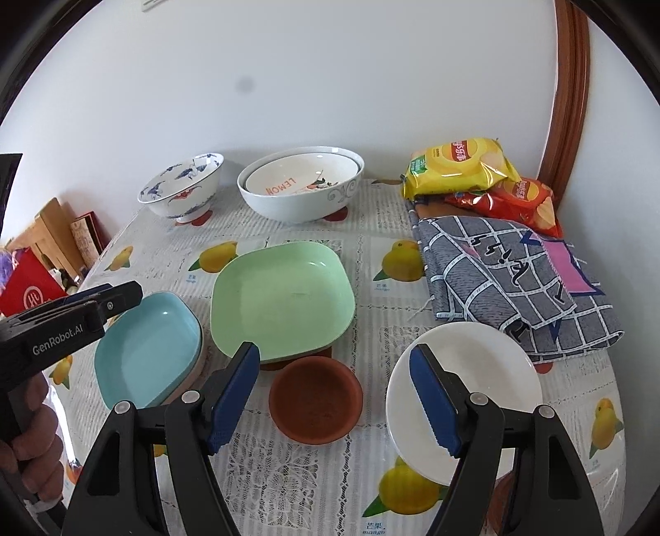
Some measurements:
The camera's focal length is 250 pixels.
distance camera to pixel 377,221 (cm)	36.2
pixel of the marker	Not in the image
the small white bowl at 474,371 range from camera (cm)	17.4
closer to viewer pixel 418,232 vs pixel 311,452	pixel 311,452
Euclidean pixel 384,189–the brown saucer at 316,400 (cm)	36.5
